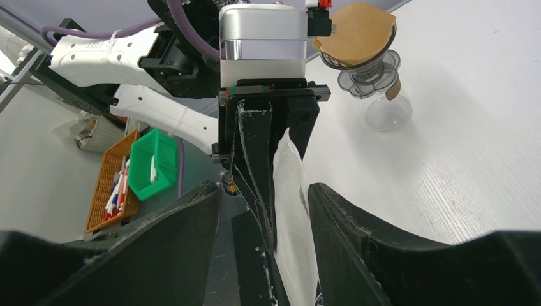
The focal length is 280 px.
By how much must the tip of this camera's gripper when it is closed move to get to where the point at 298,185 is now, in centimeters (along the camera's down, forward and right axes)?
(0.4, 3.2, 2.2)

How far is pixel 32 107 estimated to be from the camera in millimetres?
2372

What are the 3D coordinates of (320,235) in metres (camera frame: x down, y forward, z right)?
(0.036, 0.119, 0.023)

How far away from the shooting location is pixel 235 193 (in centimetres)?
65.2

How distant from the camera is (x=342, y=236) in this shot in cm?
8.6

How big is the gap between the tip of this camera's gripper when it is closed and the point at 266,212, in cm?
6.4

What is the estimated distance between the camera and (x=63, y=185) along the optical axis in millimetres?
2290

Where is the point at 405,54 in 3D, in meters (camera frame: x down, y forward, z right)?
(-0.204, 0.574, 0.288)

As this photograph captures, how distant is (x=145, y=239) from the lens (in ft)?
0.23

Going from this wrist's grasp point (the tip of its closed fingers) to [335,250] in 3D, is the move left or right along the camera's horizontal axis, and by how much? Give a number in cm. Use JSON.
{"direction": "right", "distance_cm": 2.6}

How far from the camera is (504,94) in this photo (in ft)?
1.45

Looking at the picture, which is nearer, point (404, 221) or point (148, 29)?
point (148, 29)

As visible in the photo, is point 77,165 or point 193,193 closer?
point 193,193

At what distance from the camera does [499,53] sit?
0.47 meters

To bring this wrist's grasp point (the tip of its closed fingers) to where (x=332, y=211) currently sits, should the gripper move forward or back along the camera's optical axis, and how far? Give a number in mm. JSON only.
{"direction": "back", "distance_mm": 49}

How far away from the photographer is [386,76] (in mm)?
417

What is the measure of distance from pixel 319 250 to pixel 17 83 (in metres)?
0.95

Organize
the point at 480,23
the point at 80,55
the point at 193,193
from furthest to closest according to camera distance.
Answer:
the point at 480,23
the point at 80,55
the point at 193,193

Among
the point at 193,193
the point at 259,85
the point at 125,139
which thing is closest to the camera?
the point at 193,193

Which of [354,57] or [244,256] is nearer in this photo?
[354,57]

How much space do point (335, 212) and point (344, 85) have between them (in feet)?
1.26

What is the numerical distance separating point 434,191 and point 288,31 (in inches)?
16.29

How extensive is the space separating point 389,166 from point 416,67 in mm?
217

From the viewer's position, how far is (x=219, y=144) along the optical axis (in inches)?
9.36

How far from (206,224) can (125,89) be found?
41.6 centimetres

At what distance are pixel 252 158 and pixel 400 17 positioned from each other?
2.015ft

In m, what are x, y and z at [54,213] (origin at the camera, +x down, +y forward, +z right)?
(0.486, 2.148, -1.688)
